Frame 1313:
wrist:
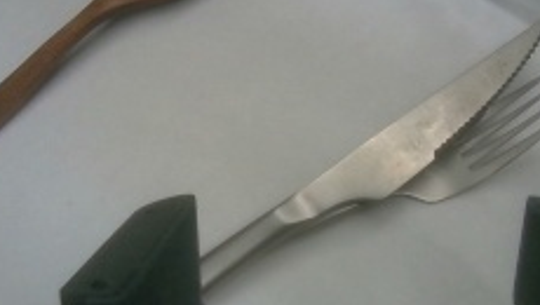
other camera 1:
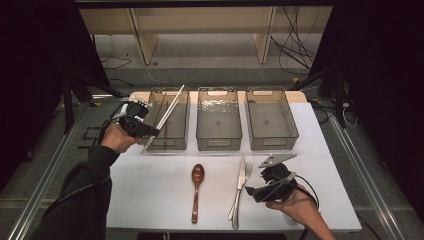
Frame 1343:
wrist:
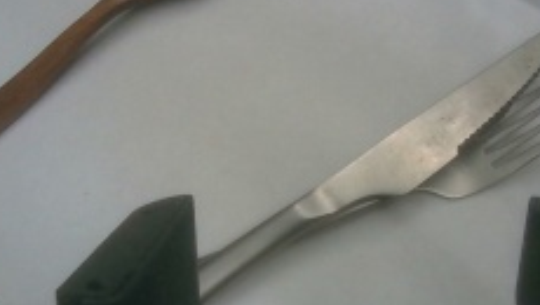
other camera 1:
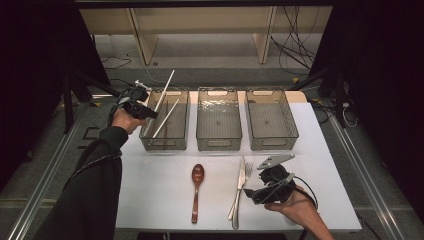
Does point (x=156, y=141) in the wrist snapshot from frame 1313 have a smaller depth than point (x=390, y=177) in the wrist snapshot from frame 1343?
no
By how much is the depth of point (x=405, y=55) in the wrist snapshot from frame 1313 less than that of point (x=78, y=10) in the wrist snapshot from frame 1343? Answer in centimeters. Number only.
3.4
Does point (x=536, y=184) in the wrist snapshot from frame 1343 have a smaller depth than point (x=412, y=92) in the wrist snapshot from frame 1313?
yes
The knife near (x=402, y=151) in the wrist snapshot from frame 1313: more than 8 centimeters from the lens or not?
yes
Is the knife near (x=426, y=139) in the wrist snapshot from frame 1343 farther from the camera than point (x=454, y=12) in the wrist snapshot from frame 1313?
no
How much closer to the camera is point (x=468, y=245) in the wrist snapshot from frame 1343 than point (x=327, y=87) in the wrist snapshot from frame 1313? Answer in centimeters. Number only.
4.0
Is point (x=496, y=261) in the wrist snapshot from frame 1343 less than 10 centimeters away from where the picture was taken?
no
